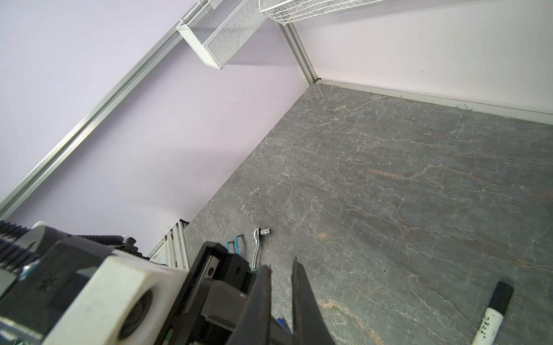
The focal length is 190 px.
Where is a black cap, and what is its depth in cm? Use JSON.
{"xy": [504, 290], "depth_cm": 23.4}
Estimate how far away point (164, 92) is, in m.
0.552
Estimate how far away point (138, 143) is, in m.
0.567
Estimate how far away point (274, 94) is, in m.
0.722
